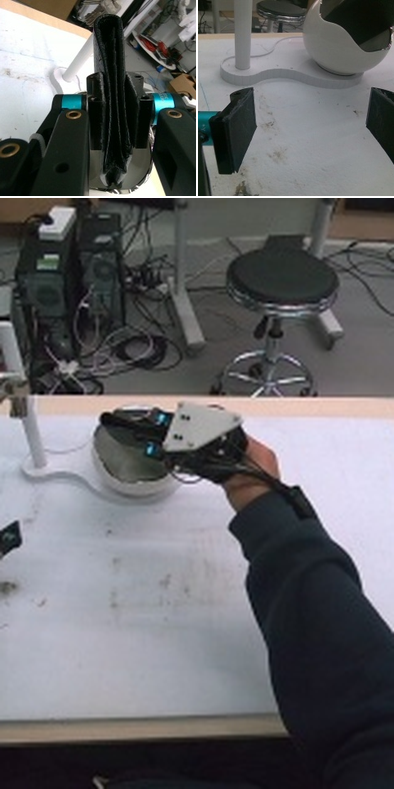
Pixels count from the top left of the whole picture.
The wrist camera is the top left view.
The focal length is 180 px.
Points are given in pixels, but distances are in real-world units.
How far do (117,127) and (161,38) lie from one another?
3166mm

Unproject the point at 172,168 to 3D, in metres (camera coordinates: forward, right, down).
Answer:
(0.065, 0.028, 0.026)

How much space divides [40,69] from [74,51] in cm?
13.4

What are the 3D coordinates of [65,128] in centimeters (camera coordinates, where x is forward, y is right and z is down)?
(6.7, -1.2, 1.2)

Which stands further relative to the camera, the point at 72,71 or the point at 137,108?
the point at 72,71

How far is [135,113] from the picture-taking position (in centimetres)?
8.7

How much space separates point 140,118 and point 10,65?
0.938ft

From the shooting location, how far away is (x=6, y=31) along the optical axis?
352 mm

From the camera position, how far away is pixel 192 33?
8.192ft

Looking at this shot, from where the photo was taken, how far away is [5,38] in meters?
0.336

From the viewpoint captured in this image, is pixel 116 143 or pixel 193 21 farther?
pixel 193 21

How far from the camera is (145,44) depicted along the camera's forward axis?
2.767 m

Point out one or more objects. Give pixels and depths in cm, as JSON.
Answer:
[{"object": "white post", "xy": [77, 63], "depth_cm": 31.5}, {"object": "folded black wallet", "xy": [112, 82], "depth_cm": 9.4}]

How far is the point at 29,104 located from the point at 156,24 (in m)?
3.069

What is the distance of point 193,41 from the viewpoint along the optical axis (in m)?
2.898

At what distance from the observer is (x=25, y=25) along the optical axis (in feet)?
1.306

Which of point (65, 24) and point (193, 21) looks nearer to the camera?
point (65, 24)

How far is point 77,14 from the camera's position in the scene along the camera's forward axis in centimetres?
201.2
